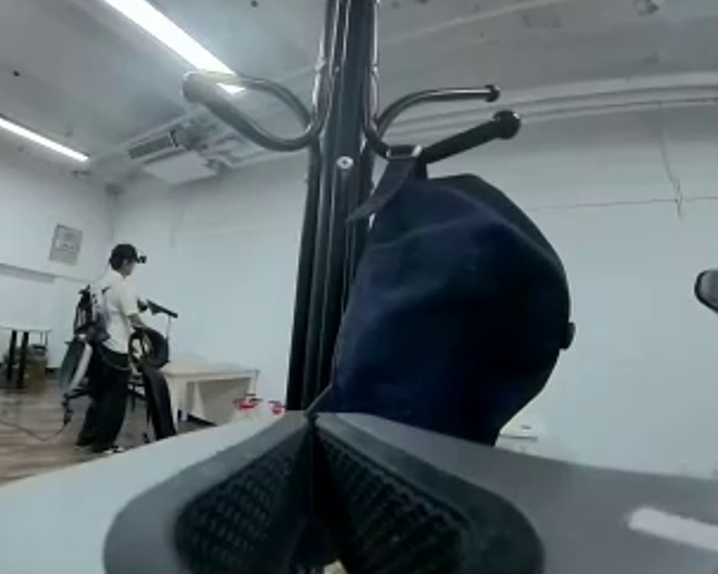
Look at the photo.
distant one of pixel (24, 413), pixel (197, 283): pixel (197, 283)
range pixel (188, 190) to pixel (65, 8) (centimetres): 261
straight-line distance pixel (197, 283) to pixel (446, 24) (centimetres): 354
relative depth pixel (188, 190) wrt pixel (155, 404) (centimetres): 294
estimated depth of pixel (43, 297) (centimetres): 396
